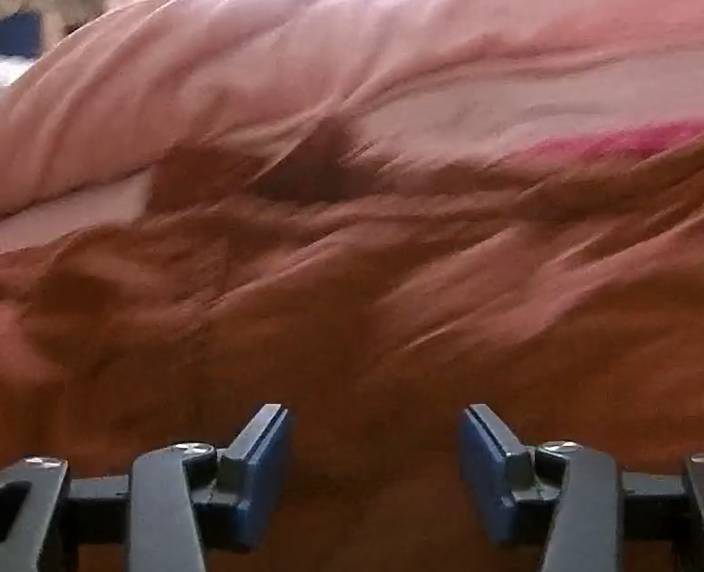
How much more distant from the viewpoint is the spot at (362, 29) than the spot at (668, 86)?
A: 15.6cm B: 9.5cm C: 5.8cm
A
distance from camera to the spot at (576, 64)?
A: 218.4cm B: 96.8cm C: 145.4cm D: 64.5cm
D
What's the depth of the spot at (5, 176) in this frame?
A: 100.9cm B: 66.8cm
B
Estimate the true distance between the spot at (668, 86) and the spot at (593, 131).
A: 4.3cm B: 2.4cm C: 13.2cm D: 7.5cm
C
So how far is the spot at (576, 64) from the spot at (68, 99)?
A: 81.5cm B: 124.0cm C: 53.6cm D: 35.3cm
C
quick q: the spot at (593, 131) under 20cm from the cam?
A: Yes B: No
B
